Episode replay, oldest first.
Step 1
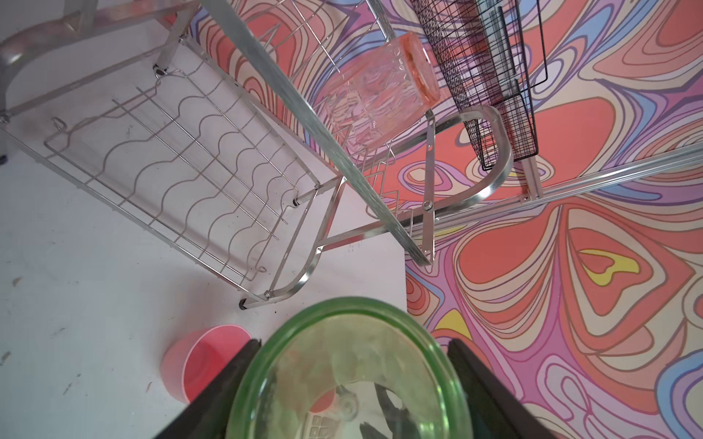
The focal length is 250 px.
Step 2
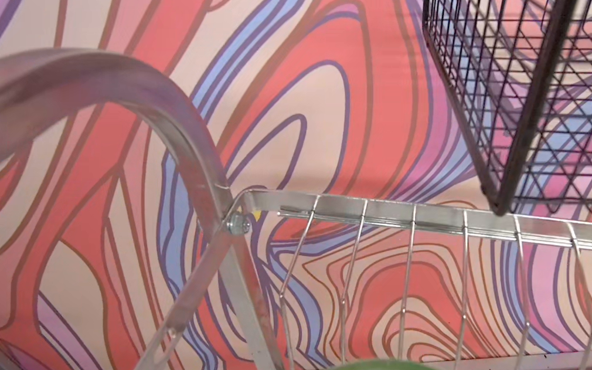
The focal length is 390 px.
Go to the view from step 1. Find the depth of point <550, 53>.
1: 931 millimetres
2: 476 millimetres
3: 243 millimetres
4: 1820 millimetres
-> 2
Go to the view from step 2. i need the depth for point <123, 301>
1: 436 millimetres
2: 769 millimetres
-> 1
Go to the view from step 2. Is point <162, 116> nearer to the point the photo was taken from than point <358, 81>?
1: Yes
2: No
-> 1
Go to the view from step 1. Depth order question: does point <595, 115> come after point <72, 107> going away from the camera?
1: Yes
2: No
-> 1
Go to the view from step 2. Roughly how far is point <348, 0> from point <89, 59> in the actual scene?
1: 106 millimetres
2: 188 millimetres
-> 2
